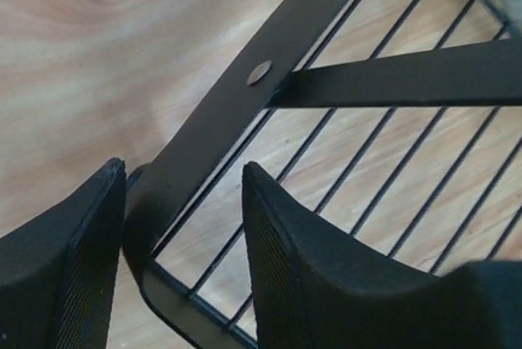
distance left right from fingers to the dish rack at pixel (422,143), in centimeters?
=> right by 9.8cm
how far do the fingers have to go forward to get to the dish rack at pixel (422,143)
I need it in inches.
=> 1.8in
